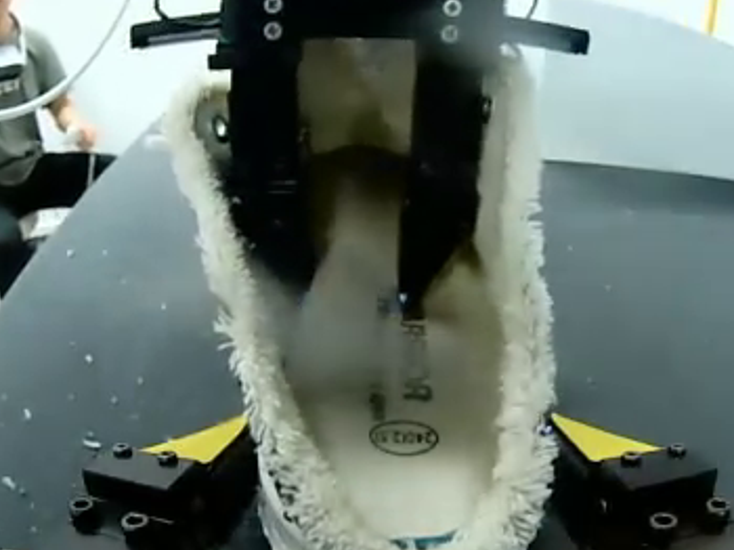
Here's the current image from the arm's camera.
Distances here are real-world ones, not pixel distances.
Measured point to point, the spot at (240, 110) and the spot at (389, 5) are 2.0 in apart.
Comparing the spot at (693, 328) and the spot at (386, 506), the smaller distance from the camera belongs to the spot at (386, 506).
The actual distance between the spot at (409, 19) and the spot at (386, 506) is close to 4.8 in.
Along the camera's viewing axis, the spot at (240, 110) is 4.7 in out.
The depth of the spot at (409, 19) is 4.1 in.
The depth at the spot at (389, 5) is 4.0 in.
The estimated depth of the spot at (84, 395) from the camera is 5.6 in.
